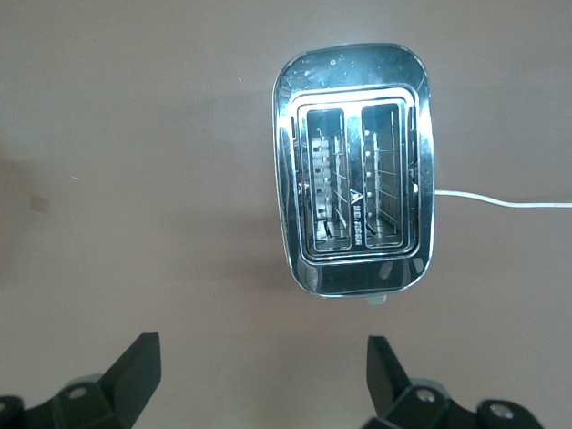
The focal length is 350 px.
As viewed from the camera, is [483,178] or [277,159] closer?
[277,159]

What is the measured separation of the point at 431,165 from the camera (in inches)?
13.32

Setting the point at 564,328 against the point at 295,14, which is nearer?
the point at 295,14

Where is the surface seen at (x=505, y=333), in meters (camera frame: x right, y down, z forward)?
(0.352, 0.192, 0.556)

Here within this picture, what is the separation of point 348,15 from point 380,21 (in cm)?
4.5

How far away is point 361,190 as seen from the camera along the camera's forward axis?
1.159 feet

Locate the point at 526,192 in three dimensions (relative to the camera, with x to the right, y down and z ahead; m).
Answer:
(0.359, -0.033, 0.517)

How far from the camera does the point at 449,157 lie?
51.3cm

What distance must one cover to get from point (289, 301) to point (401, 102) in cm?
35.2

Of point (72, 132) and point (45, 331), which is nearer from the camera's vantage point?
point (72, 132)

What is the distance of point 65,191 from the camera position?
0.543 m

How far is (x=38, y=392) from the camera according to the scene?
60.4cm

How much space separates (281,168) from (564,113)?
17.33 inches

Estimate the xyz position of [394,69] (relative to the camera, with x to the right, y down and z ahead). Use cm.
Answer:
(10.1, -13.4, 32.4)

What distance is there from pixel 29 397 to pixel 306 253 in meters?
0.592

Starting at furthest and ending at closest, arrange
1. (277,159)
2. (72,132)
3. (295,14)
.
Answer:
(72,132), (295,14), (277,159)

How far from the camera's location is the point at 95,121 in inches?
20.63

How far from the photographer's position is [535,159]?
508 mm

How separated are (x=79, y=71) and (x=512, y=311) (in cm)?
75.5

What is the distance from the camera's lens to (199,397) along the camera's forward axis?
1.954 ft

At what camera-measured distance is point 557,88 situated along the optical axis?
1.610 feet

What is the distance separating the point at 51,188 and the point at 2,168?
3.14 inches

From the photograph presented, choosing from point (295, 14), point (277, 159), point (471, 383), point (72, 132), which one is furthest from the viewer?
point (471, 383)
